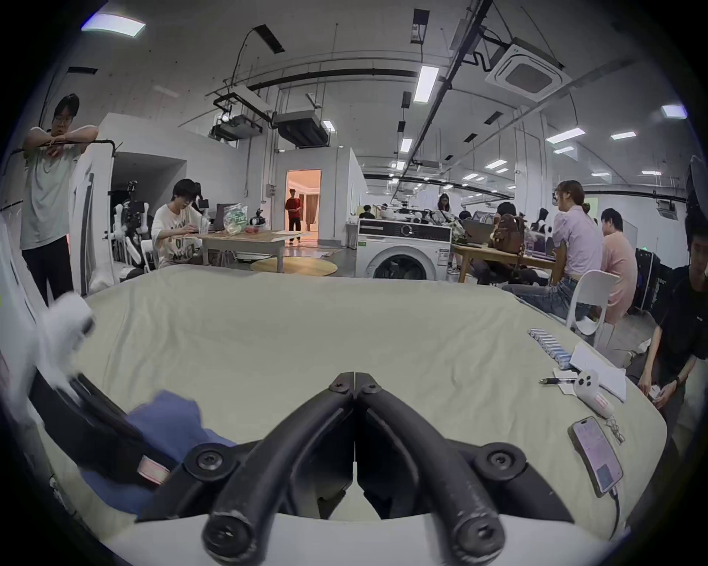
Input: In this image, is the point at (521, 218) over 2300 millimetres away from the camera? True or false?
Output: False
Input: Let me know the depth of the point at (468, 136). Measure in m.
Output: It's about 5.696 metres away.
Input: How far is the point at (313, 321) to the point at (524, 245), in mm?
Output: I get 1426 millimetres.
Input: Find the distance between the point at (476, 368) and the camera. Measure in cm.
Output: 35.6 centimetres.
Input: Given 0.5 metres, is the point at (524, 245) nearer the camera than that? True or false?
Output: False
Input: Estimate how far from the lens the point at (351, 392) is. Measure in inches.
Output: Somewhere near 3.5 inches.
